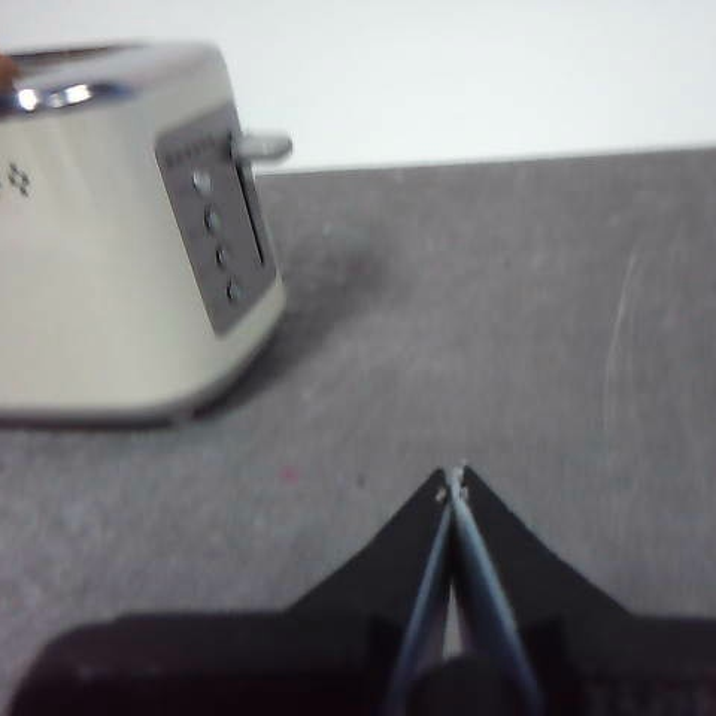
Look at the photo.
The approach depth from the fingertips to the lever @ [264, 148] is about 269 mm.
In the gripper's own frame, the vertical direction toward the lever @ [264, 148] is up.
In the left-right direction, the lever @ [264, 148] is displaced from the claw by 100 mm to the left.
